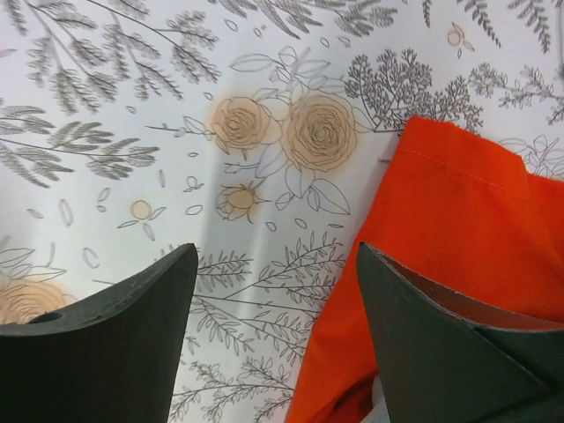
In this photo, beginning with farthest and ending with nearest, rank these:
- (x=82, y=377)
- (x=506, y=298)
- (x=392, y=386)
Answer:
(x=506, y=298) → (x=392, y=386) → (x=82, y=377)

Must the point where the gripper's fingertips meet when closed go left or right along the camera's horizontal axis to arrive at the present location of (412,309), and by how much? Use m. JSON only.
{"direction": "right", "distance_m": 0.036}

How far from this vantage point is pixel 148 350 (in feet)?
0.311

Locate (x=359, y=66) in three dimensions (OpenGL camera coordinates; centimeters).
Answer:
(4.2, 7.8, -18.4)

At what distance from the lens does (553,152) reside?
20.3cm

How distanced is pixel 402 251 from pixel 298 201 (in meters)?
0.060

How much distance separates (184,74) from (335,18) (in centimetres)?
8.4

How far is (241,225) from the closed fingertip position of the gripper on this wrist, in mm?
37

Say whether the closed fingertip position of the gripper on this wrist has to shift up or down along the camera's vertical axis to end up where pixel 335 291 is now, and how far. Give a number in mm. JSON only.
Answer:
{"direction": "down", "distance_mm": 24}

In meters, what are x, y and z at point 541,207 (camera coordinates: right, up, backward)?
(0.148, 0.003, -0.193)

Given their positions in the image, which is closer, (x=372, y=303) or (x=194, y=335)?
(x=372, y=303)

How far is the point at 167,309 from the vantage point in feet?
0.366

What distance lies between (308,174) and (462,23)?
4.80 inches

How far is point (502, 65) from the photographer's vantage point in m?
0.196

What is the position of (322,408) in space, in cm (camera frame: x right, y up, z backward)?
(2.1, -9.7, -17.1)

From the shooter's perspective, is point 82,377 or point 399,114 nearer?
point 82,377

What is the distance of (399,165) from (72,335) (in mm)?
161

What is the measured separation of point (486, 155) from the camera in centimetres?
18.4

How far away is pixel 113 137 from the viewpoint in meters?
0.168

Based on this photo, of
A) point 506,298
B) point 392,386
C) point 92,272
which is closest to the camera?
point 392,386

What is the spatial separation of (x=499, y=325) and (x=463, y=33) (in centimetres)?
18.6

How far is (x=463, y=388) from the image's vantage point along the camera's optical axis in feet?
0.219

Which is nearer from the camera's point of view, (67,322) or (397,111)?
(67,322)

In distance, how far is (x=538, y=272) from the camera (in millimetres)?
193

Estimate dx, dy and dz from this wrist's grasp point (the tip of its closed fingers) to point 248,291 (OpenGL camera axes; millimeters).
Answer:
(-15, -24, -33)

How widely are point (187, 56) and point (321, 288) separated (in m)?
0.138

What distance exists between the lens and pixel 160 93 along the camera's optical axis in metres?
0.170
